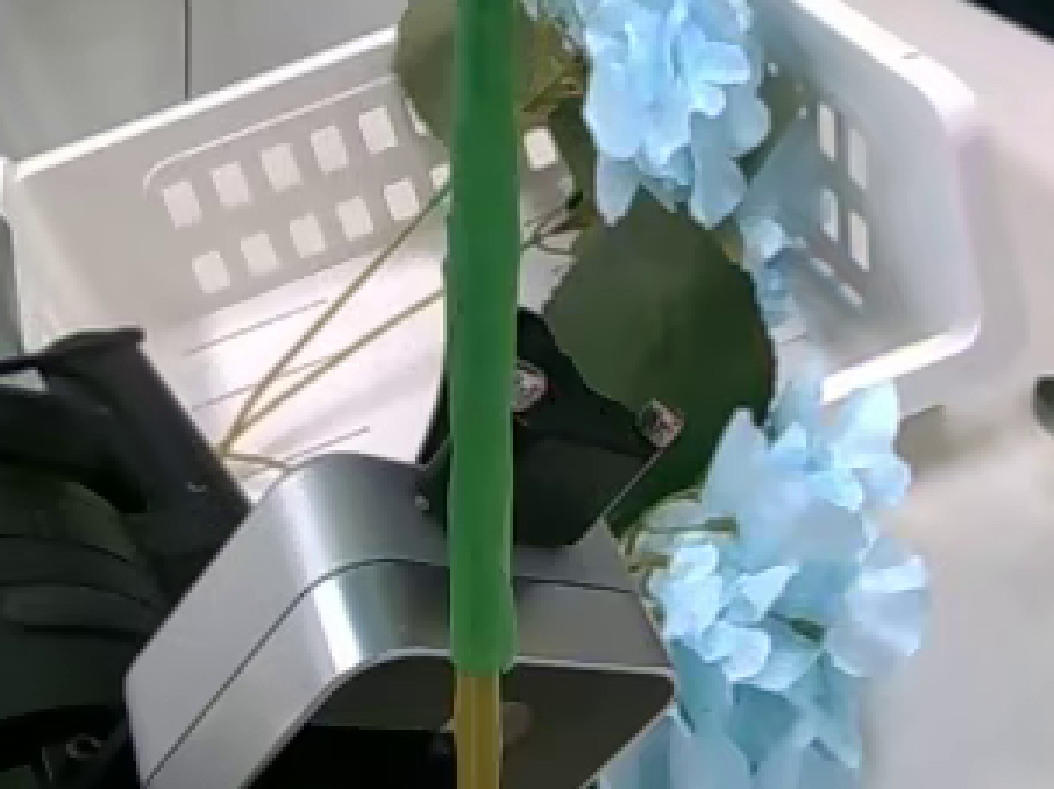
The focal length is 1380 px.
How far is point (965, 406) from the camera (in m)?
0.511
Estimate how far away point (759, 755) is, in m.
0.357
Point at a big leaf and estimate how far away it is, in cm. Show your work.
Location: (654, 298)
Endpoints: (623, 221), (704, 462)
Size in pixels = √((704 − 623)² + (462 − 221)²) = 254 px
Physical size ≈ 7.5 cm
Depth = focal length × physical size ÷ size in pixels = 1380 × 7.5 ÷ 254 = 40.7 cm
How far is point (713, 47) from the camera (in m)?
0.531
